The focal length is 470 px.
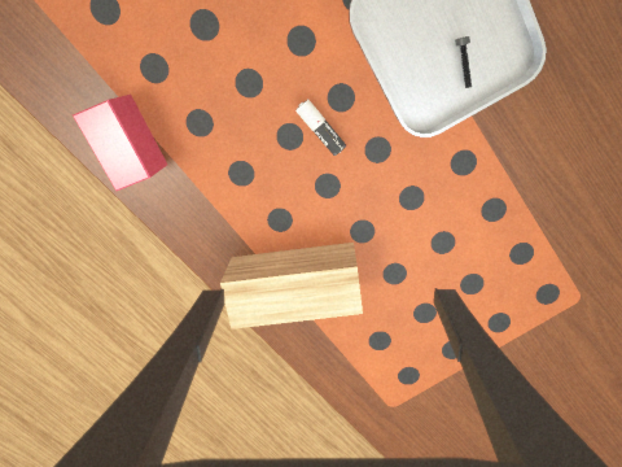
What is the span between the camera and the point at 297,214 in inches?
17.08

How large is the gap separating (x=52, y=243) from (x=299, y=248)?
937 mm

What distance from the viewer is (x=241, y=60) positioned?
0.387 metres

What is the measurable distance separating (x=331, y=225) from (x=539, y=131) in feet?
0.654

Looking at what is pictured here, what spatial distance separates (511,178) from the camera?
41.6 centimetres

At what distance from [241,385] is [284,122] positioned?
3.432ft

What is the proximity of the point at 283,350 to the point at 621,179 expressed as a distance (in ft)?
1.178

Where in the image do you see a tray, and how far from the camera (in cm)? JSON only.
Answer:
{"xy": [434, 61], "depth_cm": 37.9}

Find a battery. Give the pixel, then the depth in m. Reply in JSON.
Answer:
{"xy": [320, 127], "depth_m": 0.390}

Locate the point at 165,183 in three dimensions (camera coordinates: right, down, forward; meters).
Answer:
(-0.129, -0.044, 0.427)

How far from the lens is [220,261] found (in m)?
0.454

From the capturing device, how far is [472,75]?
0.382 m

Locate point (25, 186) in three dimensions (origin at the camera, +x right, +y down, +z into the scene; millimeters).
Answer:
(-651, -108, 1110)

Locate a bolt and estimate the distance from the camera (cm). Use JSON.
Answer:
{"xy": [465, 59], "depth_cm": 37.0}

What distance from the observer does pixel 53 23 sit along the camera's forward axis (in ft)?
1.253

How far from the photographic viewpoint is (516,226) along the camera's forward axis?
0.432 metres

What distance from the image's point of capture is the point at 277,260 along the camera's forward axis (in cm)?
42.9

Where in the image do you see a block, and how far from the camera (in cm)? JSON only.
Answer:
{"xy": [292, 286], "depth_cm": 40.2}

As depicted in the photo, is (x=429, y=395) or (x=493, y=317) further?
(x=429, y=395)
